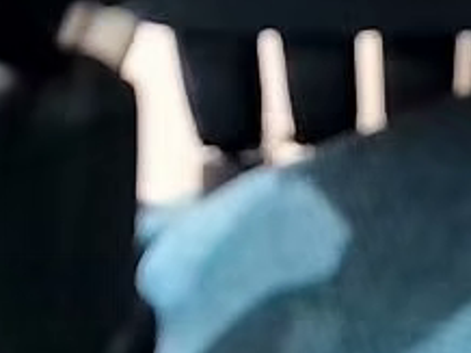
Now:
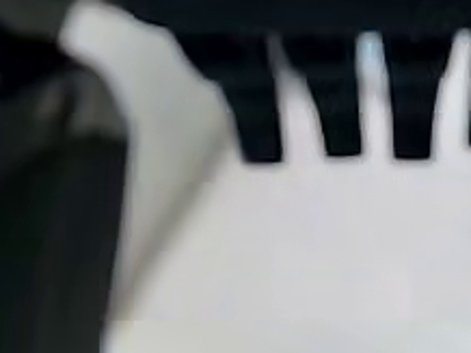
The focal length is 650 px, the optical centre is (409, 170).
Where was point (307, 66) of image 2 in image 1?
on the gripper
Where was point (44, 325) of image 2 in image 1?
on the gripper
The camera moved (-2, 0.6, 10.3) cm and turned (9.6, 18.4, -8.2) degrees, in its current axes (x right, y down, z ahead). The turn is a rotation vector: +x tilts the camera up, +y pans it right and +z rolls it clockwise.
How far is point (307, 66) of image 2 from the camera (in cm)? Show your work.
Same point in image 1: it moves with the camera, so can't triangulate
Depth ≈ 10.5 cm
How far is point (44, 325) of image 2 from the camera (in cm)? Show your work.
Same point in image 1: it moves with the camera, so can't triangulate
Depth ≈ 8.2 cm
